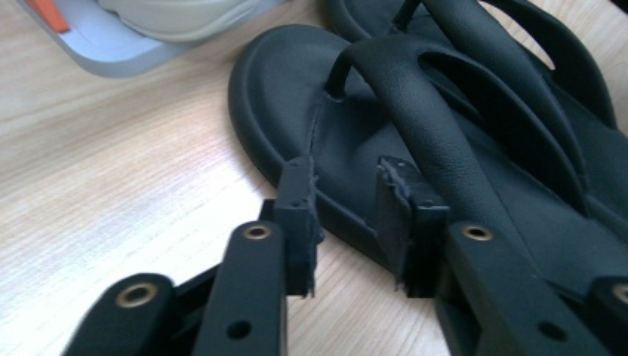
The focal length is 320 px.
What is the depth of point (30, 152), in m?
0.148
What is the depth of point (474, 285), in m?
0.060
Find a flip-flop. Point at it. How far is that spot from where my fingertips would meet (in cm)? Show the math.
Where the fingertips would meet: pixel (342, 183), depth ≈ 11.2 cm
Flip-flop: pixel (345, 116), depth ≈ 18.5 cm
Forward = object depth − fingertip depth = 18.5 − 11.2 = 7.3 cm
Right of the fingertips ≈ 0.8 cm
Down from the fingertips ≈ -3.7 cm
Distance = √(forward² + right² + down²) = √(7.3² + 0.8² + (-3.7)²) = 8.2 cm
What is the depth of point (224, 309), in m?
0.053
